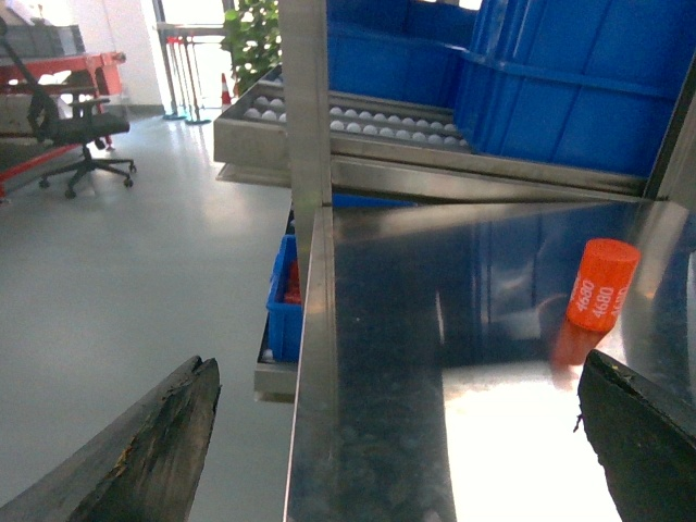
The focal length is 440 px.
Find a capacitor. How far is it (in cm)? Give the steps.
Location: (600, 285)
Opposite edges: (586, 330), (616, 239)
Apparent span = sqrt((616 - 586)**2 + (330 - 239)**2) = 96 px
True span ~ 9.5 cm
Distance from the camera = focal length * true span / apparent span = 440 * 9.5 / 96 = 43.5 cm
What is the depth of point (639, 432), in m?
0.079
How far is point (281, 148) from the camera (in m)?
0.719
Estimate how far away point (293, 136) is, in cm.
66.7
